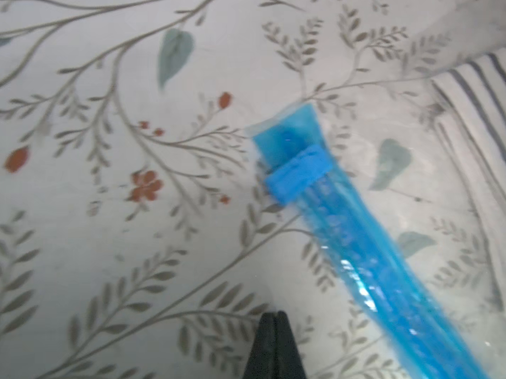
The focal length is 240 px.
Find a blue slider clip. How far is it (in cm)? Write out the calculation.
Location: (312, 164)
Opposite edges: (272, 195), (326, 151)
Span in the image = √((326 - 272)² + (195 - 151)²) = 70 px
Actual span ≈ 3.1 cm
Distance from the camera = focal length · actual span / span in the image = 240 · 3.1 / 70 = 10.6 cm
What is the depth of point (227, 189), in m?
0.105
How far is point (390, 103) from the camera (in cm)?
13.0
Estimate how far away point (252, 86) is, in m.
0.117
